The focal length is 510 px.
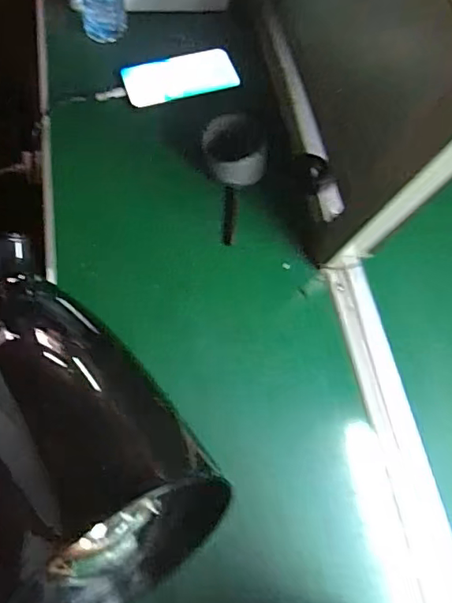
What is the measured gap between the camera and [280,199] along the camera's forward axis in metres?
0.696

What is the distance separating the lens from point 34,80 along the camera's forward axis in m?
1.038

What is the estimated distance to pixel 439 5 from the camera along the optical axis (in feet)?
2.577

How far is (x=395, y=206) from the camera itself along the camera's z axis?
51.3 cm

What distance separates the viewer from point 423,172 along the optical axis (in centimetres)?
45.6

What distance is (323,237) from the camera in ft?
2.146

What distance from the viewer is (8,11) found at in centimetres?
93.5

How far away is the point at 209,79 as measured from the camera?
0.688m

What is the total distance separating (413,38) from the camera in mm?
830
